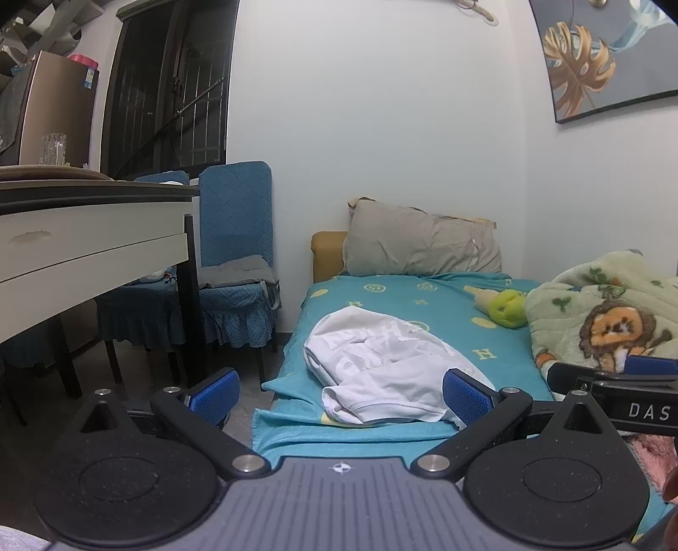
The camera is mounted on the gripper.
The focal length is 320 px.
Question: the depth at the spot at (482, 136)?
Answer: approximately 1.33 meters

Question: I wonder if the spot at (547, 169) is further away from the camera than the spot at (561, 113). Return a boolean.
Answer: true

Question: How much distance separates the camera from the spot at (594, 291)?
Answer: approximately 0.50 meters

